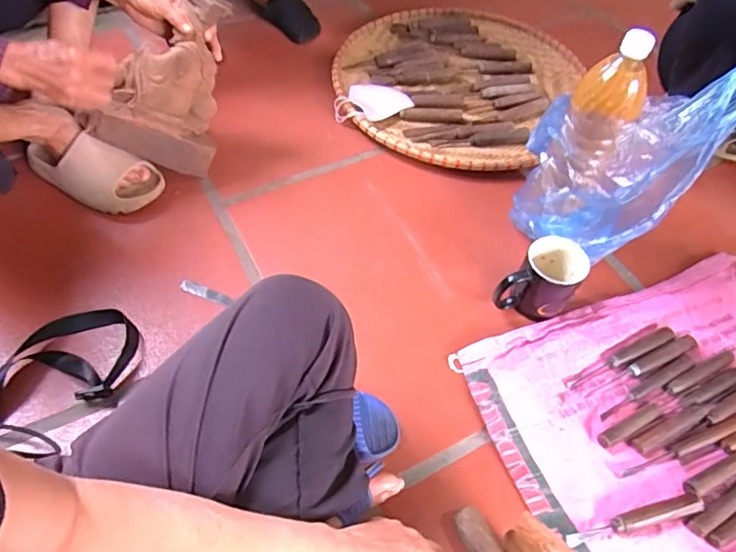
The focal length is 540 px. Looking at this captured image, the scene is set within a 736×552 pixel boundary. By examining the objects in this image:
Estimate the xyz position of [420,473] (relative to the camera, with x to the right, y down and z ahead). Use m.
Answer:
(0.062, 0.236, 0.650)

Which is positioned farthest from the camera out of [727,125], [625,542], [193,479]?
[727,125]

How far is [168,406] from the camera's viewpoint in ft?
1.530

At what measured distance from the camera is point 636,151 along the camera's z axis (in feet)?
2.329

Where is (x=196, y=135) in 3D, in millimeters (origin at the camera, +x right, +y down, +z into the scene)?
(-272, -222, 851)

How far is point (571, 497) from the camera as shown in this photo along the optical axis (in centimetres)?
64.0

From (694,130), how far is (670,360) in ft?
0.995

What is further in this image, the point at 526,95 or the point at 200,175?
the point at 526,95

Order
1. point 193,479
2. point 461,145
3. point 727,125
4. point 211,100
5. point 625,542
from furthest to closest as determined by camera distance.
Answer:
point 461,145 → point 211,100 → point 727,125 → point 625,542 → point 193,479

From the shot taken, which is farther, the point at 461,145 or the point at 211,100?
the point at 461,145

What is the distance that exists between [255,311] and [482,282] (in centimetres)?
42.1

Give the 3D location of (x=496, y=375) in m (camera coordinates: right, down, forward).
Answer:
(0.167, 0.130, 0.713)

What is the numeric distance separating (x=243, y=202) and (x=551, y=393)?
1.798 feet

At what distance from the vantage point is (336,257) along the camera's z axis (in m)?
0.819

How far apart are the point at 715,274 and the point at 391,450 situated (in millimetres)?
583

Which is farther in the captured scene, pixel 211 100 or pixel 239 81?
pixel 239 81

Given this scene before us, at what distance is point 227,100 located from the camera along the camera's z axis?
966 mm

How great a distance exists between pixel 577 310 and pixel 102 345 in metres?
0.657

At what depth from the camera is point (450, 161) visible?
938mm

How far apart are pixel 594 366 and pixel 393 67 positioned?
2.278 ft

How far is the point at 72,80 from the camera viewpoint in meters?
0.659

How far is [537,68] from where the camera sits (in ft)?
3.752

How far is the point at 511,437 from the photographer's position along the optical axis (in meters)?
0.669
